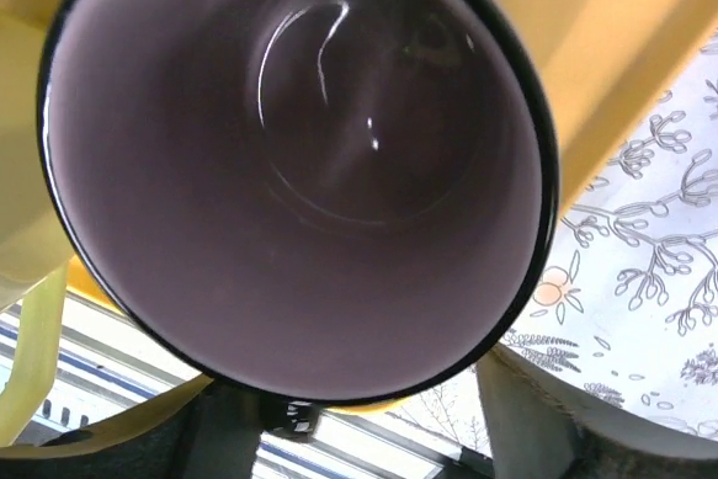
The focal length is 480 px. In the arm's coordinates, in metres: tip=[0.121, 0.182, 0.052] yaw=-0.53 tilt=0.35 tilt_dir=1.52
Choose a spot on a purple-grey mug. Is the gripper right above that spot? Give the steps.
Purple-grey mug: pixel (302, 179)
Spot straight below the gripper: (395, 273)
Error right in the picture: about -0.023 m
Error up in the picture: about 0.049 m
Picture right, in the arm's axes = (cos(yaw), sin(yaw)) = (cos(-0.53), sin(-0.53)) = (0.863, -0.506)
Picture up, in the arm's axes = (-sin(yaw), cos(yaw)) = (0.506, 0.863)
Move = error right * picture right + error up * picture up = -0.023 * (0.863, -0.506) + 0.049 * (0.506, 0.863) = (0.005, 0.054) m
Target = tip + move = (0.121, 0.182) + (0.005, 0.054) = (0.126, 0.236) m
Distance to move = sqrt(0.005^2 + 0.054^2) = 0.054 m
Lined up (within 0.02 m)? 0.054 >= 0.02, so no
